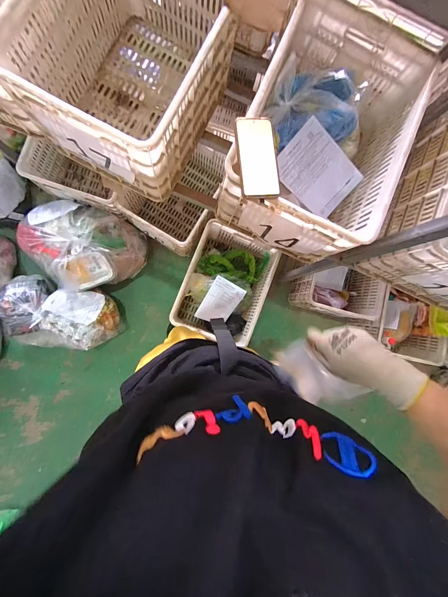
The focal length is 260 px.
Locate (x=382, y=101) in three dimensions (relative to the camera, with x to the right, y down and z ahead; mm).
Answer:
(427, -533, 681)

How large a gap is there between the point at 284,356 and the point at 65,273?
948 mm

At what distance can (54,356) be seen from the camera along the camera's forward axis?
123.1 cm

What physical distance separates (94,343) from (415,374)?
3.823 ft

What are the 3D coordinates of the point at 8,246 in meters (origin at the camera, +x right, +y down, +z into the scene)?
(-0.981, -0.241, 1.188)

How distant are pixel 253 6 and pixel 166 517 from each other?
19.78 inches

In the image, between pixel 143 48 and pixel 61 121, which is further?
pixel 143 48

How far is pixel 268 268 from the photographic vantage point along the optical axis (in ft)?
3.91

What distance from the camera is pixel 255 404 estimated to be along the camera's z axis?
21.3 centimetres

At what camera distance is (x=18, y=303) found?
1.05 metres

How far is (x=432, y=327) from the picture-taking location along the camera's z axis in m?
1.16

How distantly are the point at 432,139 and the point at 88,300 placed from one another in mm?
1279

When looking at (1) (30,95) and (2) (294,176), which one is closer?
(1) (30,95)

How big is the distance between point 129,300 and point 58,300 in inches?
12.31

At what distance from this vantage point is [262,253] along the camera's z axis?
4.097 feet

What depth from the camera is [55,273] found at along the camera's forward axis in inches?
41.64

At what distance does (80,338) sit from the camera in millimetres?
1113

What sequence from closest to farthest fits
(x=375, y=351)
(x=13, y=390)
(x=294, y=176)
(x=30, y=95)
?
(x=375, y=351) < (x=30, y=95) < (x=294, y=176) < (x=13, y=390)

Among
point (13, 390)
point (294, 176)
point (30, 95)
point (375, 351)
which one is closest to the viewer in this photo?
point (375, 351)

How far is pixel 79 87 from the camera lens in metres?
0.68

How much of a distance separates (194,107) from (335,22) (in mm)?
365

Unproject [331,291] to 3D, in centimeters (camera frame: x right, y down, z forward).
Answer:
(53.5, -3.8, 129.3)
